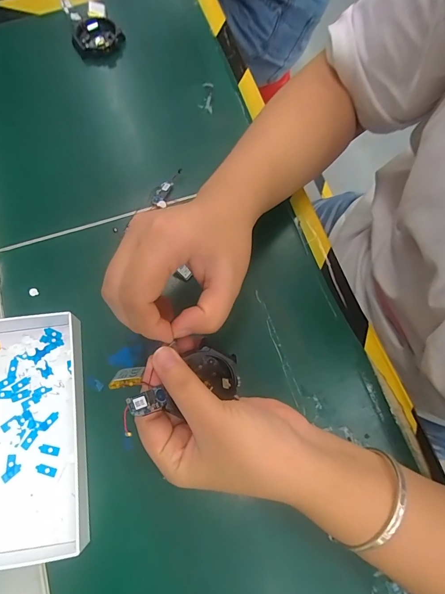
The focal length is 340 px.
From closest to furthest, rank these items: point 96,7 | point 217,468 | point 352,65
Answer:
point 217,468 < point 352,65 < point 96,7

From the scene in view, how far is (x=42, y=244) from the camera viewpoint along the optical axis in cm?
31.3

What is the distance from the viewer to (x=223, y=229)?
215 millimetres

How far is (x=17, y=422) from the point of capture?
25.6 centimetres

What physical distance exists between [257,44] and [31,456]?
773 millimetres

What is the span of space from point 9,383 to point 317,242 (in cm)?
29.6

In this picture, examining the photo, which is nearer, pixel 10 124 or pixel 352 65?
pixel 352 65

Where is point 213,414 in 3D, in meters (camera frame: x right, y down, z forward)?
(-0.006, 0.066, 0.187)

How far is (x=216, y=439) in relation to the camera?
0.184 metres

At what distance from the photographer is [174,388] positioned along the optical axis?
7.55 inches

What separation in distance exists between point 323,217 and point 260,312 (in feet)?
0.809

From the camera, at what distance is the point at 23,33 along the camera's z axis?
15.97 inches

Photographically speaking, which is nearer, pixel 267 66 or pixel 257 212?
pixel 257 212

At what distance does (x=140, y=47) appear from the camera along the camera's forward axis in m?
0.437

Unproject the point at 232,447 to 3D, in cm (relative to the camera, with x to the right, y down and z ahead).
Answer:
(0.5, 8.3, 18.3)

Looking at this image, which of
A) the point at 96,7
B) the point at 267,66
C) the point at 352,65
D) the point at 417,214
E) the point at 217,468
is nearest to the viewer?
the point at 217,468

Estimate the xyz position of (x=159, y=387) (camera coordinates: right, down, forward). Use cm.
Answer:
(-4.0, 5.6, 20.3)

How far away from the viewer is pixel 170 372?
195 millimetres

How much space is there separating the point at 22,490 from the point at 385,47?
0.423 m

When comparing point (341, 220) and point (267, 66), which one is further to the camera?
point (267, 66)

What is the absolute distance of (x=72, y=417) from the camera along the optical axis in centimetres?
26.3

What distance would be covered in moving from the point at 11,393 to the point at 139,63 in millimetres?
414

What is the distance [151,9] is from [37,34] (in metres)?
0.139
